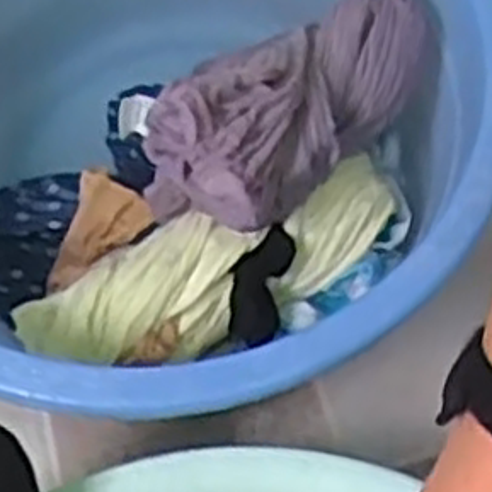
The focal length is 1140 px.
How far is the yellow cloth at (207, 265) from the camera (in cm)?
60.4
